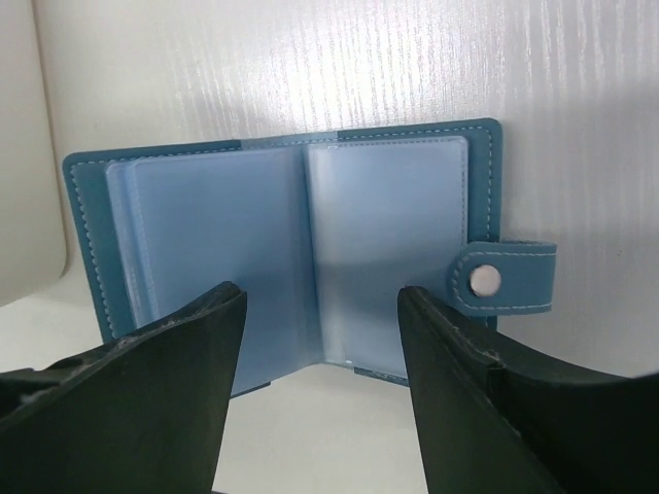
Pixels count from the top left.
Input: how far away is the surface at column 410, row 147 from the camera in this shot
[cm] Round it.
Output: about 14 cm
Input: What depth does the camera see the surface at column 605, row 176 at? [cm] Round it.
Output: about 14 cm
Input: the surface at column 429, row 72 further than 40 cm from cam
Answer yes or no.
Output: no
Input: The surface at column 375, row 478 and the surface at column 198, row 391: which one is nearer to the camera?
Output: the surface at column 198, row 391
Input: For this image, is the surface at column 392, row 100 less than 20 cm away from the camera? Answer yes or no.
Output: yes
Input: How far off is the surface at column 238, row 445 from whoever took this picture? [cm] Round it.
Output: about 23 cm
